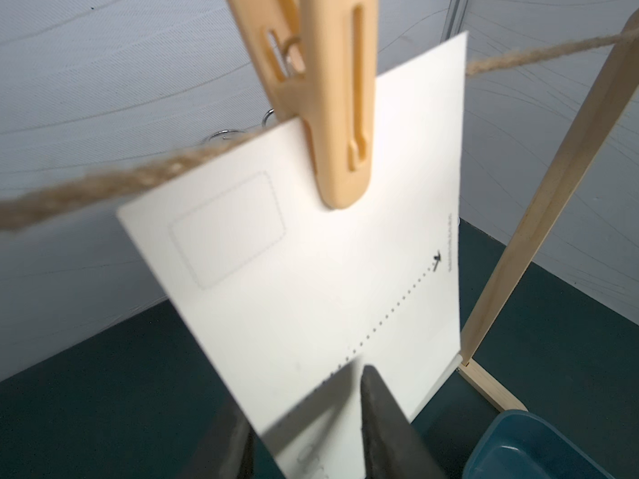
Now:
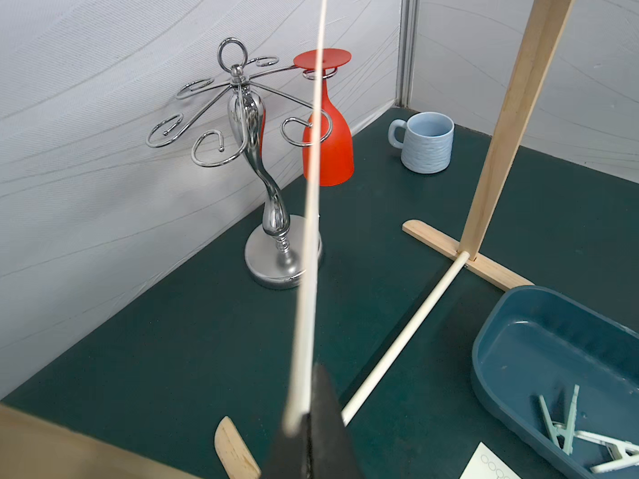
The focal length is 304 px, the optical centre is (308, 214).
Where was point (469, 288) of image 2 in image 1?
[459, 395]
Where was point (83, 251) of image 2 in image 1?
[69, 272]
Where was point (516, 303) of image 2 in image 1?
[510, 428]
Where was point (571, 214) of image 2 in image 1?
[562, 336]
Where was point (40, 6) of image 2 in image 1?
[104, 36]
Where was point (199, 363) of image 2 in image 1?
[162, 423]
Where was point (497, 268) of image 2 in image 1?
[490, 381]
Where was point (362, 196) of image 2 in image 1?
hidden
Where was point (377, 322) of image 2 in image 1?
hidden
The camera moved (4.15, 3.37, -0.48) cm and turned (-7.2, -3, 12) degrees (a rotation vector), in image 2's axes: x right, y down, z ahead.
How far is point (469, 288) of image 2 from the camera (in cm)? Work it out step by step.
Match in image 1: (459, 395)
Lens distortion: small, but non-square pixels can throw off triangulation
Depth by eye: about 46.6 cm
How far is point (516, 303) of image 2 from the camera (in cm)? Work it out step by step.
Match in image 1: (510, 428)
Lens distortion: small, but non-square pixels can throw off triangulation
Depth by eye: about 39.9 cm
